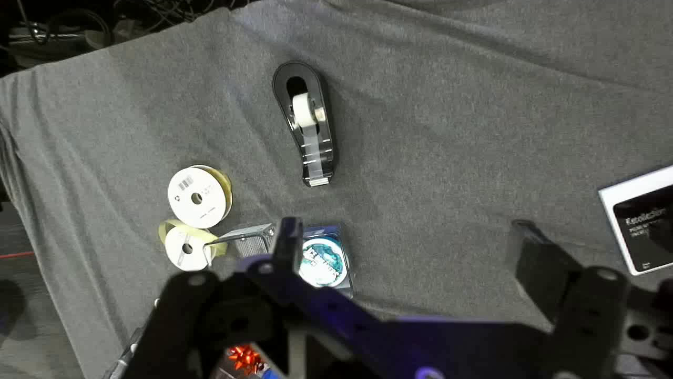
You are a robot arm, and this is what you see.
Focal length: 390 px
<question>For this photo, is the teal tin at [323, 263] or the point at [71, 336] closer to the camera?</question>
<answer>teal tin at [323, 263]</answer>
<question>depth of the point at [430, 257]
(Unit: mm) Leave out the unit.</question>
<answer>569</answer>
<question>Does the black tape dispenser at [309, 127] lie beyond 1000 mm of the camera?</question>
<answer>no</answer>
<question>Depth to the point at [517, 264], please. (Unit: mm) Leave out the unit.</question>
<answer>155</answer>
<question>Of the point at [515, 89] and the point at [564, 331], which sits deeper in the scene?</question>
<answer>point at [515, 89]</answer>
